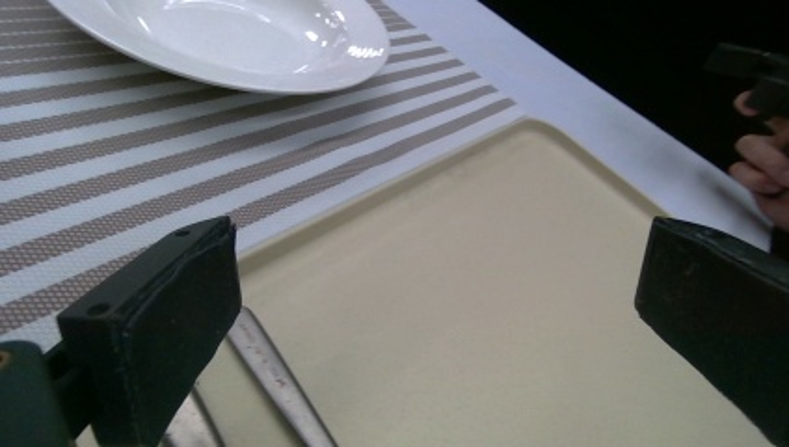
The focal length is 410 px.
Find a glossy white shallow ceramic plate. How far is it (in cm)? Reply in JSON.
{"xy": [255, 45], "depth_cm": 28.6}
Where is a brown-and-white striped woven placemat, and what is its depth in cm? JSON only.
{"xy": [144, 151], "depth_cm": 20.0}
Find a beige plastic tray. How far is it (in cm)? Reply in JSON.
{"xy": [440, 302], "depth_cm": 20.1}
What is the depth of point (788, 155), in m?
0.36
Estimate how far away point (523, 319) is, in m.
0.21
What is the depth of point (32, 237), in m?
0.15
